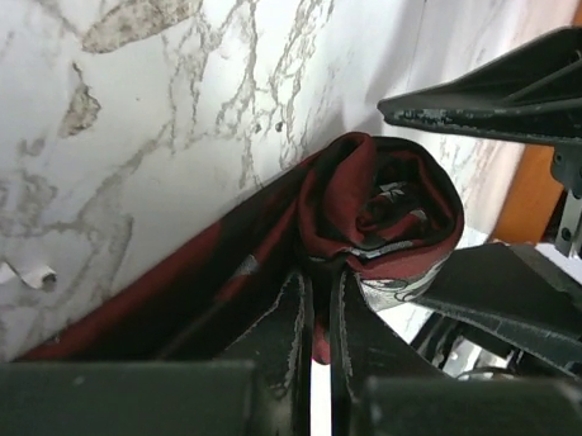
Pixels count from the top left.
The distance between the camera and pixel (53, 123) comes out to 3.1 inches.
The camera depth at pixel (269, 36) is 4.4 inches.
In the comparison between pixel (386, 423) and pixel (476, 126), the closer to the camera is pixel (386, 423).
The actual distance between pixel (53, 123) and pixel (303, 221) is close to 2.8 inches.
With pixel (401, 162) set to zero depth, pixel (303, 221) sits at -0.8 inches.
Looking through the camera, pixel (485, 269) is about 7.4 inches away.
